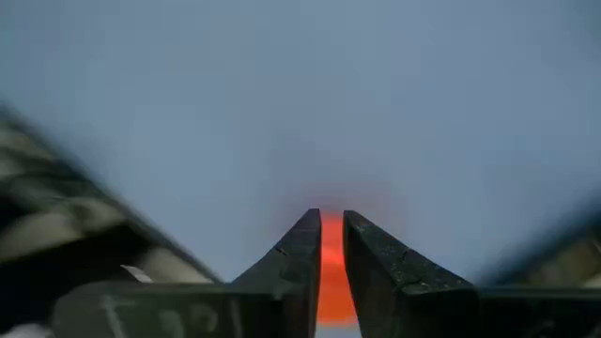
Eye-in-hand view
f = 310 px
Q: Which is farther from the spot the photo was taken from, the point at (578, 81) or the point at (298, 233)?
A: the point at (578, 81)
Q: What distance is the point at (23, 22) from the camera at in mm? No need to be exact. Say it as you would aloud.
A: two hundred eighty-eight millimetres
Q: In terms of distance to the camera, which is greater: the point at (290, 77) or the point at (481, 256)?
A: the point at (481, 256)
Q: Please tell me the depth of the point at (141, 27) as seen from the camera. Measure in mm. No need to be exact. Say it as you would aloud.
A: two hundred eighty-four millimetres
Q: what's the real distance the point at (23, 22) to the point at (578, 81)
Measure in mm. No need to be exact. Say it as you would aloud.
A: five hundred twenty-six millimetres
